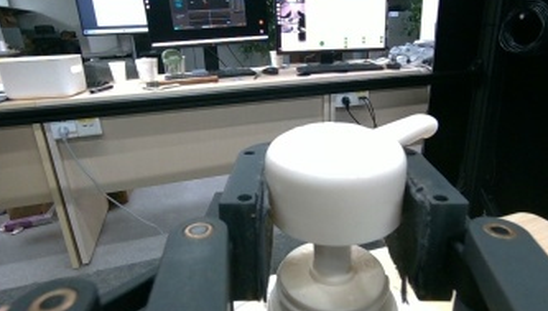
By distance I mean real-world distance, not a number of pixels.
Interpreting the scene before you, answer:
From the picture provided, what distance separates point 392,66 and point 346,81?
71.7 centimetres

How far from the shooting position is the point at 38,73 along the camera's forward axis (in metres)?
1.408

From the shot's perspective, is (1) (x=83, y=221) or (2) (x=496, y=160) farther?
(1) (x=83, y=221)

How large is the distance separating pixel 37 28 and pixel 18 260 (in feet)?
14.793

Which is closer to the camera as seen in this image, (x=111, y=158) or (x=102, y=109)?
(x=102, y=109)

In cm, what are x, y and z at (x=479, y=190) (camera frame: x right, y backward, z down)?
(86.1, -143.6, 14.5)

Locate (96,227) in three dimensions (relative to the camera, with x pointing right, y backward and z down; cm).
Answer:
(-88.4, -184.7, 36.1)

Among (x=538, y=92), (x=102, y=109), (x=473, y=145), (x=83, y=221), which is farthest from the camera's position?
(x=83, y=221)

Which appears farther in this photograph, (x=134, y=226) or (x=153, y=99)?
(x=134, y=226)

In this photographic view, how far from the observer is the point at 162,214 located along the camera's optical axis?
208.5 centimetres

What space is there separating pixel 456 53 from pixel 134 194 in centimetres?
198.3

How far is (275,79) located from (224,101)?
1.982 feet

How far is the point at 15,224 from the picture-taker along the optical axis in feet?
6.623

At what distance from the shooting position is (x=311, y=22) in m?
1.824

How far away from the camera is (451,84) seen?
1314 millimetres

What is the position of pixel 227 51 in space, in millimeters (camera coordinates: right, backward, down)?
(-257, -2028, -587)

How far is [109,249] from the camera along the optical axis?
179.0cm

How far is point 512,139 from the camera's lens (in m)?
1.315

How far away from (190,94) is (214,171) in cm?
68.2

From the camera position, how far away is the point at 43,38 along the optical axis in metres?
5.132

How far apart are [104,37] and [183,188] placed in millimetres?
2554

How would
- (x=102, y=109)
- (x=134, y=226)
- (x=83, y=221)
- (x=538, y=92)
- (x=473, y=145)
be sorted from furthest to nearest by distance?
(x=134, y=226) → (x=83, y=221) → (x=473, y=145) → (x=538, y=92) → (x=102, y=109)

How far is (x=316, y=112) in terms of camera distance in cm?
169.8
